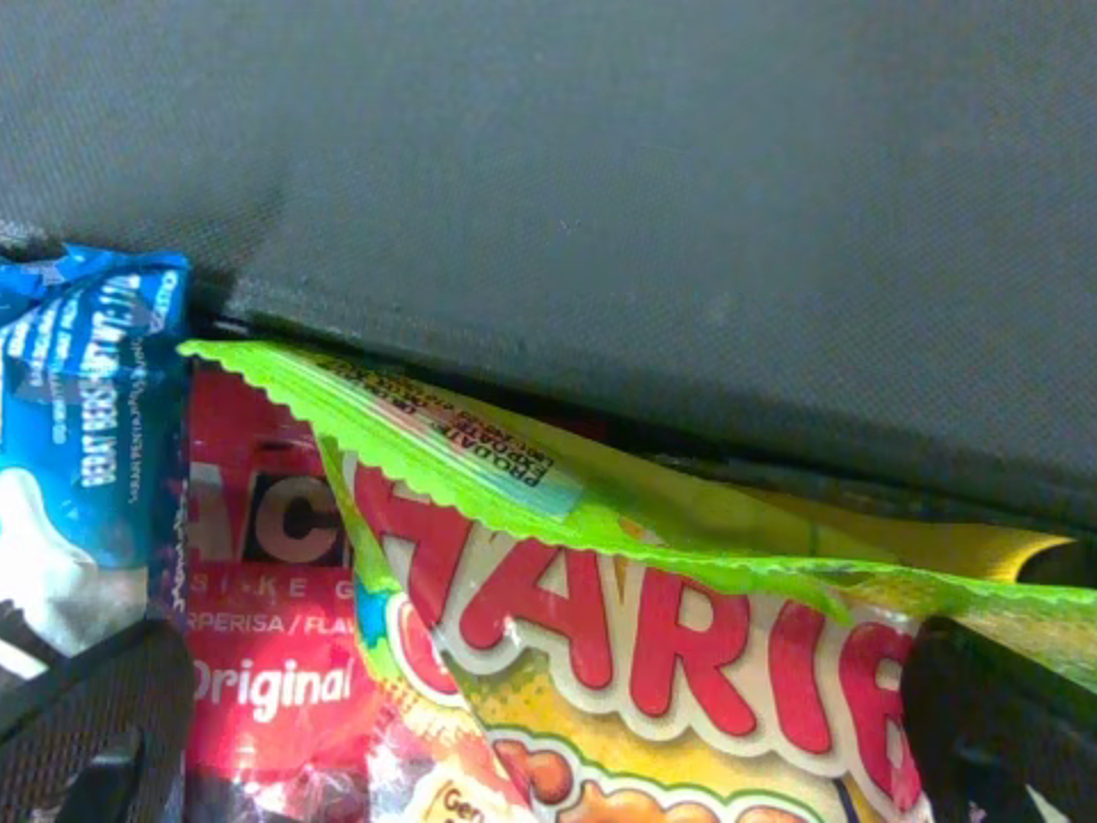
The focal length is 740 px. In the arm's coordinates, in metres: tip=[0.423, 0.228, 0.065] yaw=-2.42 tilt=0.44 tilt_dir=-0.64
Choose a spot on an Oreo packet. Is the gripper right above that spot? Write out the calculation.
Oreo packet: pixel (5, 385)
Spot straight below the gripper: (537, 680)
Error right in the picture ≈ -0.053 m
Error up in the picture ≈ 0.037 m
Picture right, in the arm's axes = (cos(yaw), sin(yaw)) = (cos(-2.42), sin(-2.42)) = (-0.751, -0.661)
Picture up, in the arm's axes = (-sin(yaw), cos(yaw)) = (0.661, -0.751)
Move = error right × picture right + error up × picture up = -0.053 × (-0.751, -0.661) + 0.037 × (0.661, -0.751) = (0.064, 0.007) m
Target = tip + move = (0.423, 0.228) + (0.064, 0.007) = (0.487, 0.235) m
Distance to move = √(0.064² + 0.007²) = 0.064 m
Lined up (within 0.02 m)? 0.064 ≥ 0.02, so no
